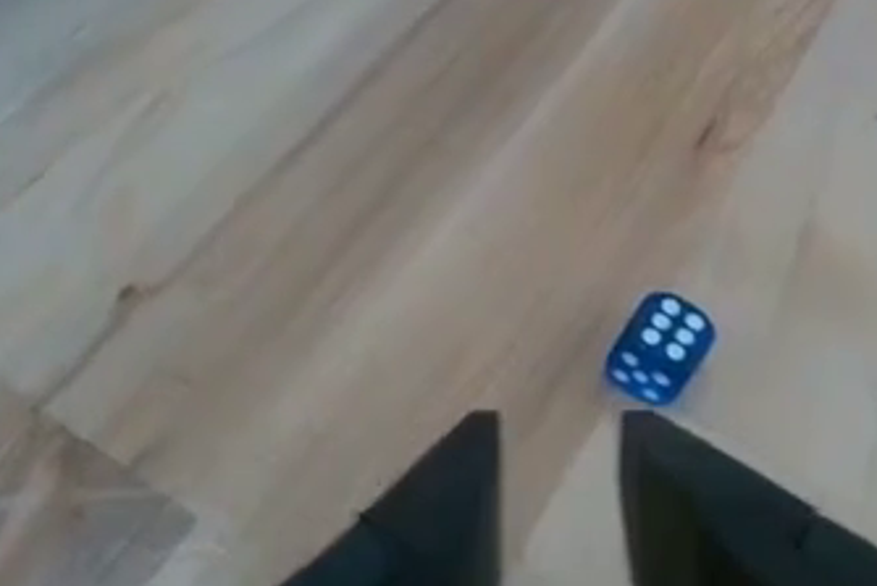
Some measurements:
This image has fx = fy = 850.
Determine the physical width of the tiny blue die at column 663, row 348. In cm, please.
1.3 cm
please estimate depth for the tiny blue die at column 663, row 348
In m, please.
0.140 m
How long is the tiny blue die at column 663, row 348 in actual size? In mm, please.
19 mm
